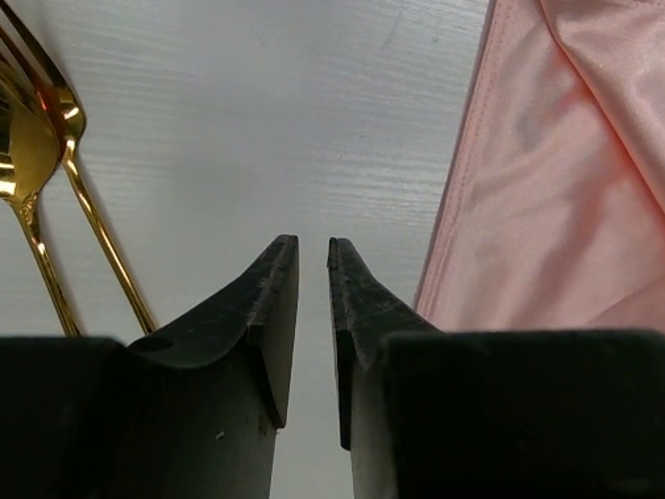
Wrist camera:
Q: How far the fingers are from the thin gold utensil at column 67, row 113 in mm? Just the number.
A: 100
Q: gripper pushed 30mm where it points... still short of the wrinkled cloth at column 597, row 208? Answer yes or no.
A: yes
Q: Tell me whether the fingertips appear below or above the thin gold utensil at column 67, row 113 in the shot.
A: below
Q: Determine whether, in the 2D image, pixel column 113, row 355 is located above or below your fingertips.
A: below
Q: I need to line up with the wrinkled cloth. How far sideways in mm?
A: right: 127
